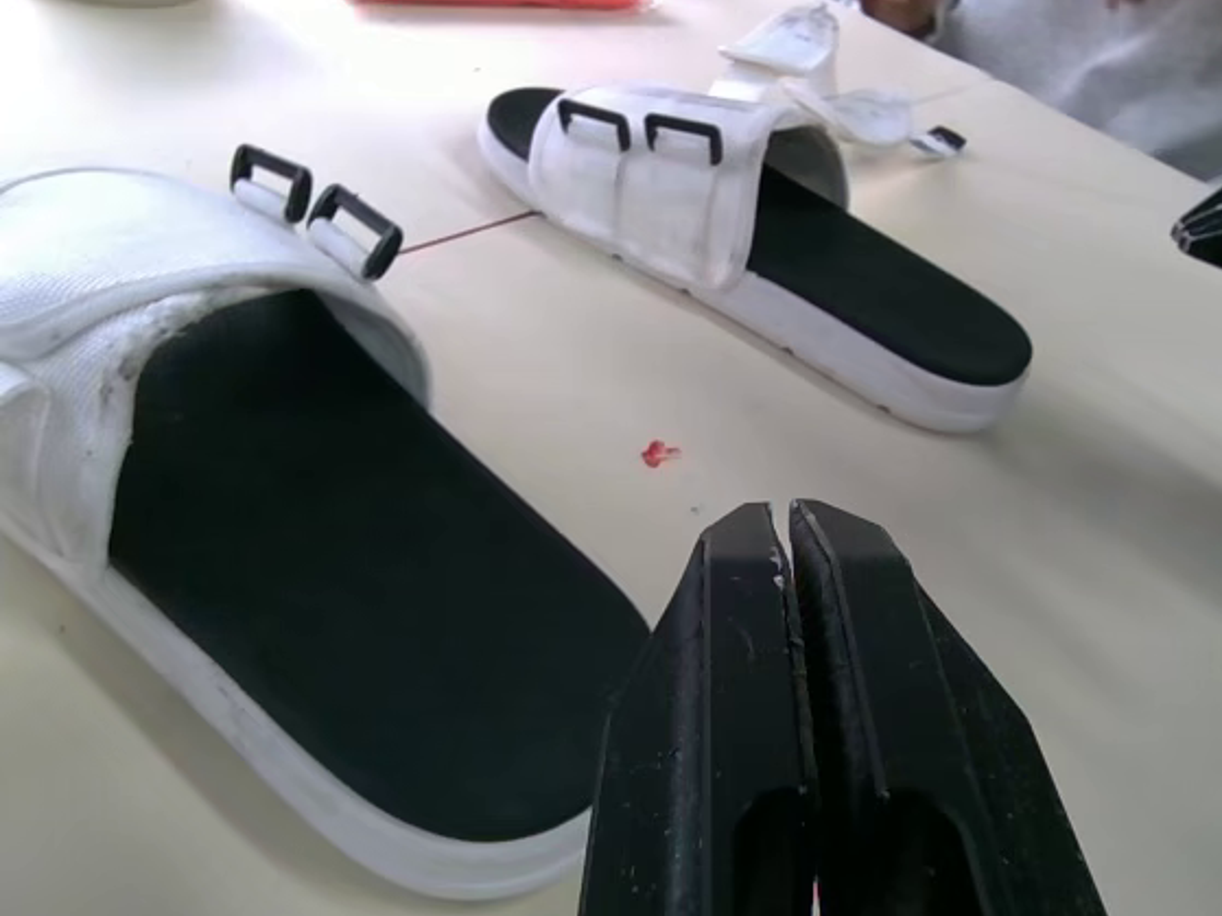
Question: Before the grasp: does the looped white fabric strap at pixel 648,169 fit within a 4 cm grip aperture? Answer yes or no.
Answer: No.

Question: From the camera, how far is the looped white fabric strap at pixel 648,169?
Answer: Maybe 30.9 cm.

